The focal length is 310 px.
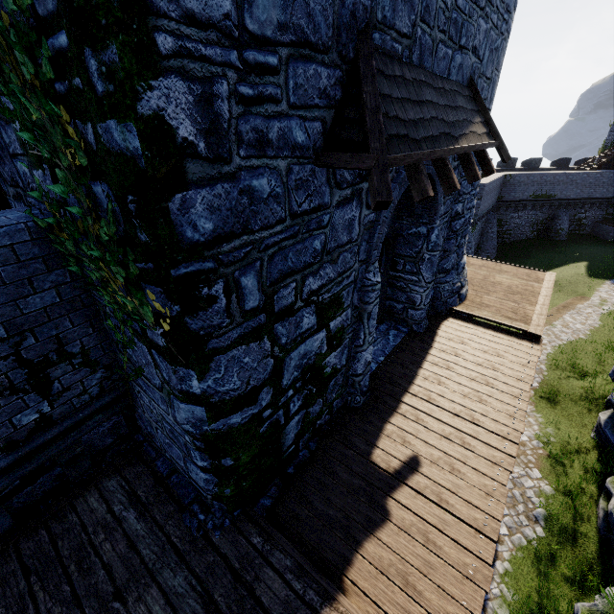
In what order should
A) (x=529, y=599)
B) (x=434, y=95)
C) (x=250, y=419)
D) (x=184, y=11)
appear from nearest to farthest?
1. (x=184, y=11)
2. (x=250, y=419)
3. (x=434, y=95)
4. (x=529, y=599)

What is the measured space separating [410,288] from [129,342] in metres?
6.68

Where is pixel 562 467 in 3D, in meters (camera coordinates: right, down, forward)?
(8.97, 5.64, 10.77)

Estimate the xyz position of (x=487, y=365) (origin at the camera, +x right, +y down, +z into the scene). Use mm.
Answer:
(4314, 1385, 7324)

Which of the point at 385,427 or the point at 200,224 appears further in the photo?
the point at 385,427

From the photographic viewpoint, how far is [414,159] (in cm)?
350

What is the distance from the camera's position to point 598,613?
6668mm

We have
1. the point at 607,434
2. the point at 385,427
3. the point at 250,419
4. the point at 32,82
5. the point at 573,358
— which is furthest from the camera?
the point at 573,358

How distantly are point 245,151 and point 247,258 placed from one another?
3.05ft

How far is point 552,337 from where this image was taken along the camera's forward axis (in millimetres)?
17625

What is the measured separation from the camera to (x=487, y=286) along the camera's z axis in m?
10.6

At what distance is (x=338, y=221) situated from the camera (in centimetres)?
400

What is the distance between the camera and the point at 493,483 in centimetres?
488

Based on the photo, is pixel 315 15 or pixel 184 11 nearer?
pixel 184 11

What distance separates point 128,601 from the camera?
3598 millimetres

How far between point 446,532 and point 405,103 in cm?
572

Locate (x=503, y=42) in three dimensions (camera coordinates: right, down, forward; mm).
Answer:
(4573, -6161, 7156)

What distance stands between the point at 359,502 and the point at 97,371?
4242 millimetres

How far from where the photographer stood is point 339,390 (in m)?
5.82

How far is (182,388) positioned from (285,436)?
82.4 inches

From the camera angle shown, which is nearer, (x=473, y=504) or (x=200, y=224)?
(x=200, y=224)

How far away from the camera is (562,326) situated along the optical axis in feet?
60.9

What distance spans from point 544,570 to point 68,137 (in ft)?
44.5
